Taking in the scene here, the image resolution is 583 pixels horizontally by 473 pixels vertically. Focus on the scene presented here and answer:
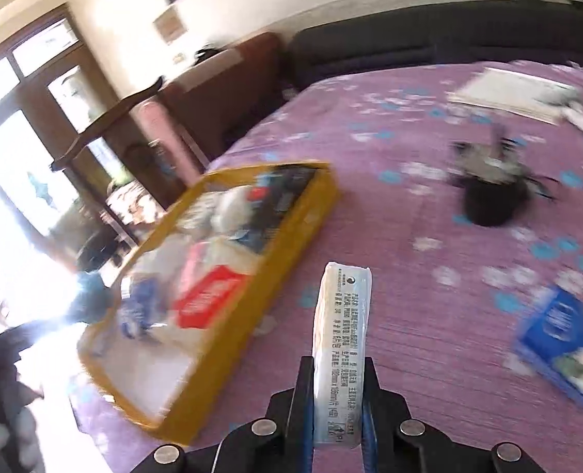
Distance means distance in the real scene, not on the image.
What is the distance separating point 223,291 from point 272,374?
0.087m

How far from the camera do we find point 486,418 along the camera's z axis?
138mm

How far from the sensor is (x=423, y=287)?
0.745 ft

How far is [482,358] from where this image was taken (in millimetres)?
167

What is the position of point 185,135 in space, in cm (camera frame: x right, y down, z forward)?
(-35.8, -34.5, 99.0)

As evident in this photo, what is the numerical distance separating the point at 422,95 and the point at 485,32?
3.422ft

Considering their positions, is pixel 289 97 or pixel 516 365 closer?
pixel 516 365

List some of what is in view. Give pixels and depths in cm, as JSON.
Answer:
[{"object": "blue tissue pack", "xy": [564, 340], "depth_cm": 12.6}, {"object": "black pot", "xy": [491, 190], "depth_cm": 21.7}, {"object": "white tissue pack", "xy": [343, 340], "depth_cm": 9.3}, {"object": "yellow box", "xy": [285, 257], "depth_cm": 29.2}, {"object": "blue cloth", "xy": [91, 288], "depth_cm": 23.5}]

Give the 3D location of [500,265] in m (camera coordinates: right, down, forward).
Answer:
(0.162, 0.018, 0.209)

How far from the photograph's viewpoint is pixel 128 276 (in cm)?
35.6

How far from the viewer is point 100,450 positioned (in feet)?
0.750

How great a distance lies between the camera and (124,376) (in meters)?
0.291

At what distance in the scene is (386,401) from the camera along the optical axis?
0.264ft

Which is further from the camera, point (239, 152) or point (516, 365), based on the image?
point (239, 152)

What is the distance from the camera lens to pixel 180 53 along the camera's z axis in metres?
2.236

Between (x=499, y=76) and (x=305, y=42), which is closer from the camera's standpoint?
(x=499, y=76)

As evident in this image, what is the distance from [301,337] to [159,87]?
3.261ft

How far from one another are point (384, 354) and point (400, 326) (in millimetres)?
25
